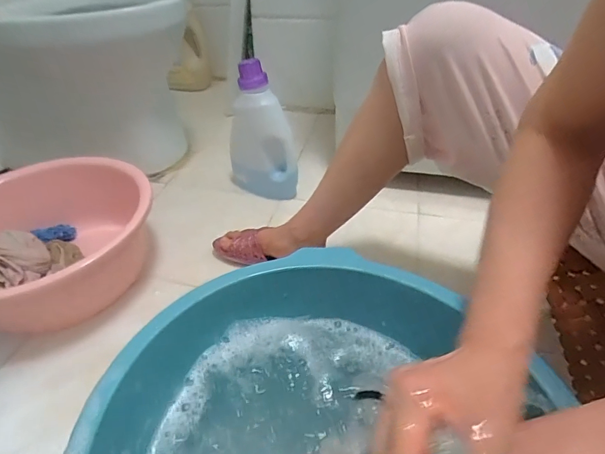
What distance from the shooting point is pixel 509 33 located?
397 mm

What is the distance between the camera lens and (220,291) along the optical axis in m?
0.42

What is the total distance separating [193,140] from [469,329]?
96.6 centimetres

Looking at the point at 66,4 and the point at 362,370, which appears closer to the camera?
the point at 362,370

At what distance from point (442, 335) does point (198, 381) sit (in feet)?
0.98

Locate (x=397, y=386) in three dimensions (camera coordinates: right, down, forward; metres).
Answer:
(0.063, 0.108, 0.268)

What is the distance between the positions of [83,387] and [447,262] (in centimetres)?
62.0

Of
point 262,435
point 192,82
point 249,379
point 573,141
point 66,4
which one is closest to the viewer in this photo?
point 573,141

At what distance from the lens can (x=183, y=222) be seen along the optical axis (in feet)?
2.77

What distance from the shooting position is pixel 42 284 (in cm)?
47.9

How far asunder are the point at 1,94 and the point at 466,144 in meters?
1.01

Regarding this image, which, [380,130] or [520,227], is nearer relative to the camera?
[520,227]

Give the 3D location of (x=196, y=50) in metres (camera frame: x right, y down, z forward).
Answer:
(-0.356, -0.591, 1.256)

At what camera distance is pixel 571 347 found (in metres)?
0.46

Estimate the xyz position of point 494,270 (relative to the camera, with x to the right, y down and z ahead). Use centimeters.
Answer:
(15.6, 3.6, 33.4)

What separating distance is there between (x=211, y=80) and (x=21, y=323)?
1.15m

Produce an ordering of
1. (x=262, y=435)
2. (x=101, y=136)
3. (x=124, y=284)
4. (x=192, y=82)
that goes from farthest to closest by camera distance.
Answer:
(x=192, y=82)
(x=101, y=136)
(x=124, y=284)
(x=262, y=435)

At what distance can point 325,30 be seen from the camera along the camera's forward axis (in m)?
1.00

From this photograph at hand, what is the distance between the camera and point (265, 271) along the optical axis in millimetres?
435

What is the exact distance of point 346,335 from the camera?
1.525ft

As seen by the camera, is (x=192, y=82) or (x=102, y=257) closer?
(x=102, y=257)

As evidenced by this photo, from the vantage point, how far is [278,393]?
413mm

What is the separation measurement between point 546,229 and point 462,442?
0.566ft
